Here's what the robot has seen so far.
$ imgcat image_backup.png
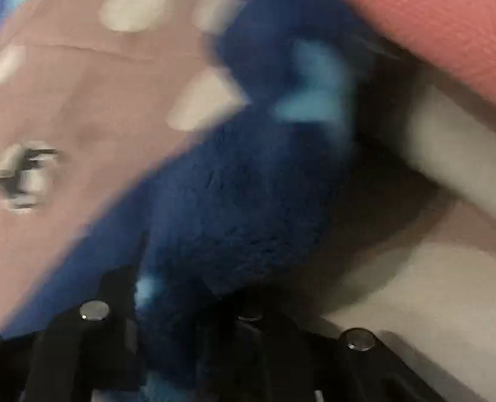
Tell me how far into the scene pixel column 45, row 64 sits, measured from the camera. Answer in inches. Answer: roughly 12.6 inches
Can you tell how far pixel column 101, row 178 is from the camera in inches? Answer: roughly 9.3 inches
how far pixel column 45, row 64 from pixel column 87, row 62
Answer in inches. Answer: roughly 2.3 inches
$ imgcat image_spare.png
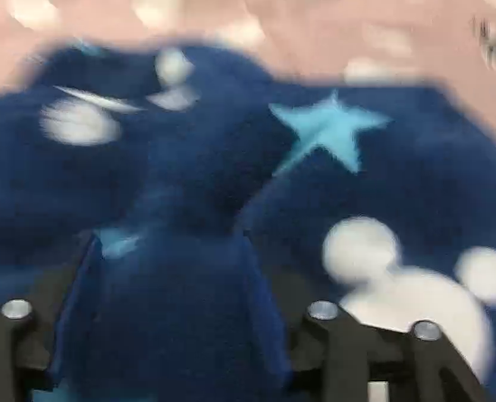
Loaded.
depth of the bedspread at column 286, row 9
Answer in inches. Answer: roughly 16.1 inches
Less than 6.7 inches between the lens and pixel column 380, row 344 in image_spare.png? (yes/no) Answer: yes
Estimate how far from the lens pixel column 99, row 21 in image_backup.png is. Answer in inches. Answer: roughly 12.7 inches
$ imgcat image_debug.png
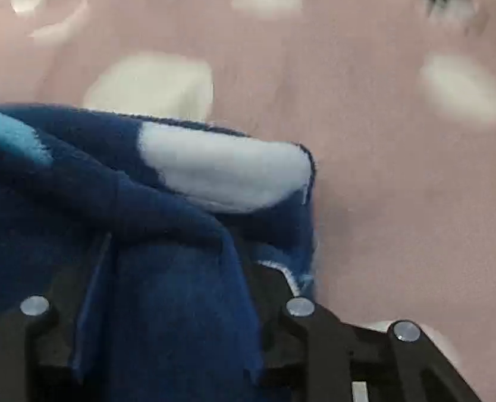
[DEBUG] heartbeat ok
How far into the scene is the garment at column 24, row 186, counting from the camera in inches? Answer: roughly 3.7 inches
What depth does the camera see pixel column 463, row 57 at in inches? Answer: roughly 8.6 inches
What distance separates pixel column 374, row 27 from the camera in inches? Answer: roughly 9.4 inches
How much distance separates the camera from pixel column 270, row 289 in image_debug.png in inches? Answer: roughly 3.5 inches
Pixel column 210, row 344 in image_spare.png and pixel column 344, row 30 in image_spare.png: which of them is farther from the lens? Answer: pixel column 344, row 30 in image_spare.png
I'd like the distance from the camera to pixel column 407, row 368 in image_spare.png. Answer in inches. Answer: roughly 2.7 inches
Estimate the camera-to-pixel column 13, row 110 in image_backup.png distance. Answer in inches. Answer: roughly 12.2 inches
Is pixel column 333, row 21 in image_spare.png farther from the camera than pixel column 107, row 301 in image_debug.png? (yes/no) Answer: yes
